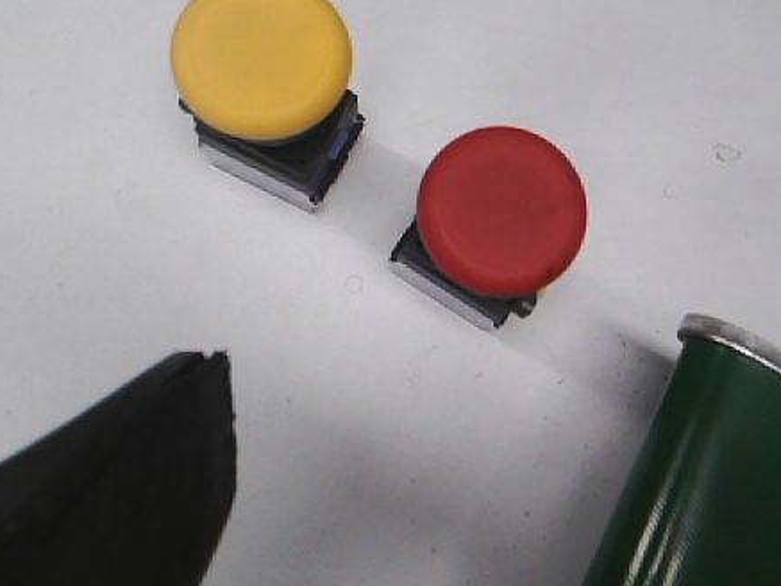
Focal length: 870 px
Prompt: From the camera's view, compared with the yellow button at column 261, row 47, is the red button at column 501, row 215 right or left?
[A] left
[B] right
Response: [B] right

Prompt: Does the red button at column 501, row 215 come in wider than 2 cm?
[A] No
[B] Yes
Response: [B] Yes

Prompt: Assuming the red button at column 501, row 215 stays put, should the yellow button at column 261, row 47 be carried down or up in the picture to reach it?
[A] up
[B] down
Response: [B] down

